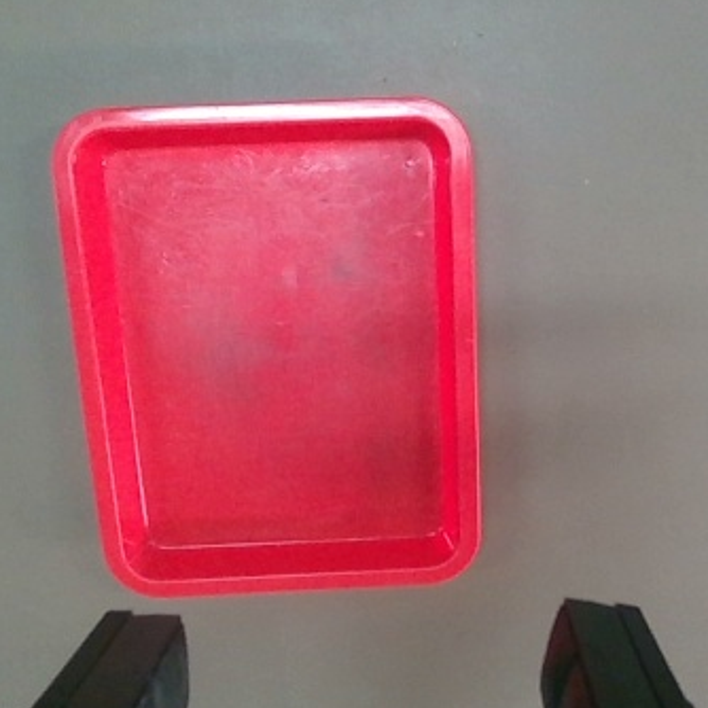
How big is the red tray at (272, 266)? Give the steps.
Real size ≈ 33.0 cm
Opposite edges: (260, 104), (277, 587)
Size in the image = sqrt((277 - 260)^2 + (587 - 104)^2) = 483 px
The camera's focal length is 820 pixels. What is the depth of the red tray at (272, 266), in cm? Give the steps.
Distance = focal length * real size / size in the image = 820 * 33.0 / 483 = 56.0 cm
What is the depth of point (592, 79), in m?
0.539
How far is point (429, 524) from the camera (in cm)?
60.5
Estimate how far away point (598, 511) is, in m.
0.610
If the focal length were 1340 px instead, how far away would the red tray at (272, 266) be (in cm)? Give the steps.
Distance = focal length * real size / size in the image = 1340 * 33.0 / 483 = 91.6 cm
